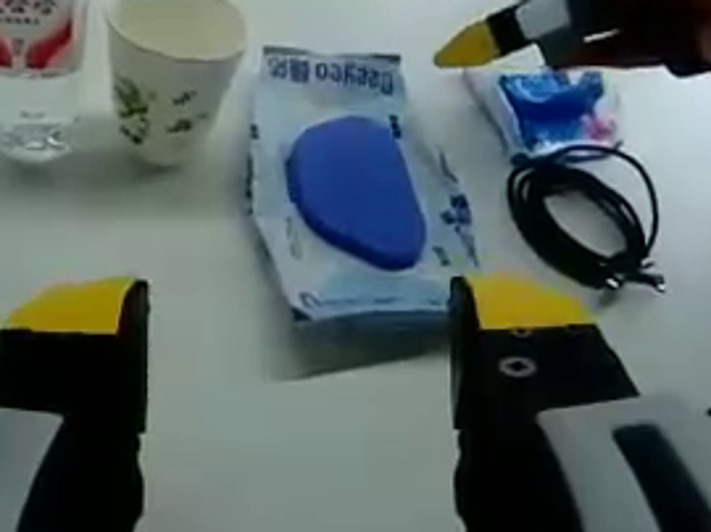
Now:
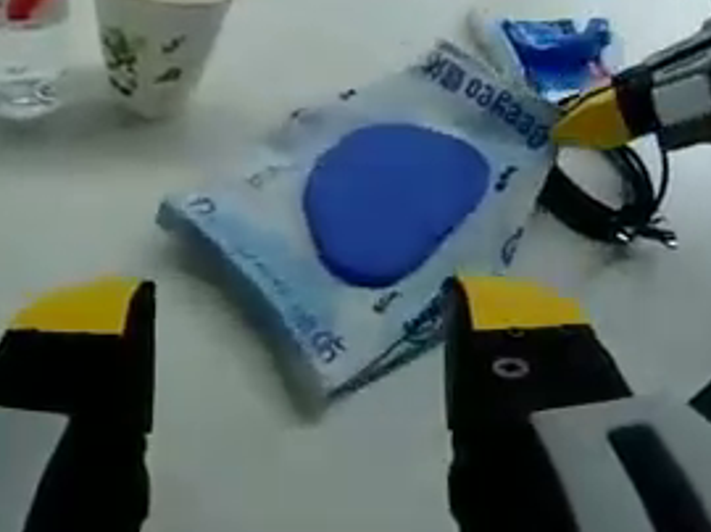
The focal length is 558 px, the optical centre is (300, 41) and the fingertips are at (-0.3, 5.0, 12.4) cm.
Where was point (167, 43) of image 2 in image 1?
[178, 96]
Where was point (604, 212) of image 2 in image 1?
[595, 258]
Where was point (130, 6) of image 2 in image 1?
[143, 59]
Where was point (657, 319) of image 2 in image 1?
[648, 354]
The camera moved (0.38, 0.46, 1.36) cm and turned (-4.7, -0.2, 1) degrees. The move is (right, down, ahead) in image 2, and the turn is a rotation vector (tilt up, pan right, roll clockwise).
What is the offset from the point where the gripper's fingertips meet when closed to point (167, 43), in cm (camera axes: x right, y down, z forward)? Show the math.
Same point in image 1: (178, 96)
Lens distortion: too large to triangulate
Depth by eye ~ 24.7 cm
Right of the camera = (x - centre x) * depth / focal length = (167 - 300) * 24.7 / 558 = -5.9 cm
Down from the camera = (y - centre y) * depth / focal length = (43 - 41) * 24.7 / 558 = 0.1 cm
From the fingertips = (right, down, depth) - fingertips = (-5.9, 0.1, 24.7) - (-0.3, 5.0, 12.4) = (-5.6, -4.9, 12.3) cm
Would the fingertips close on that exact spot? no
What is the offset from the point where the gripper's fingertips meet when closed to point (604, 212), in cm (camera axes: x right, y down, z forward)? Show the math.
Same point in image 1: (595, 258)
Lens distortion: too large to triangulate
Depth by eye ~ 28.3 cm
Right of the camera ~ 18.0 cm
Down from the camera ~ 10.1 cm
From the fingertips = (right, down, depth) - fingertips = (18.0, 10.1, 28.3) - (-0.3, 5.0, 12.4) = (18.3, 5.1, 15.9) cm
Would the fingertips close on that exact spot? no
